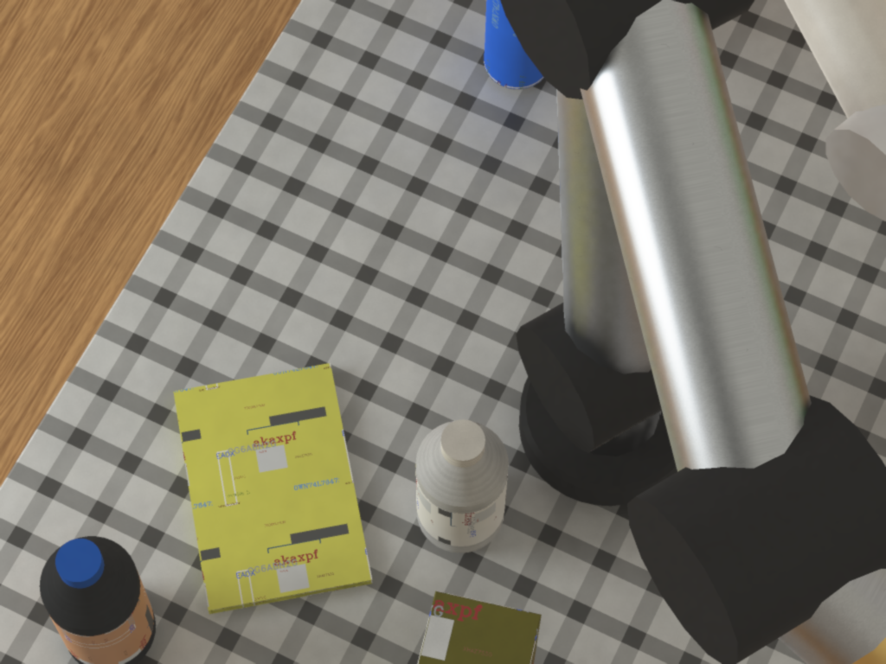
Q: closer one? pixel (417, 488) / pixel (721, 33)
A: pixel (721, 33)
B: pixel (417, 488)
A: B
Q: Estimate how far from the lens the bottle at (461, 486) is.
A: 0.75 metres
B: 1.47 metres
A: B
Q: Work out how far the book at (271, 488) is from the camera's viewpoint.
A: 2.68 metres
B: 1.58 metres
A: B
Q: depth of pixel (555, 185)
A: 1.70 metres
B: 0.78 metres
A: A
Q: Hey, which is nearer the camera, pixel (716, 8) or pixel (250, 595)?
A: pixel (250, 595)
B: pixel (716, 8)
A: B
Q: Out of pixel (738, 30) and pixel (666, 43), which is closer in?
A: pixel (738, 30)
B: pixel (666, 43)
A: B
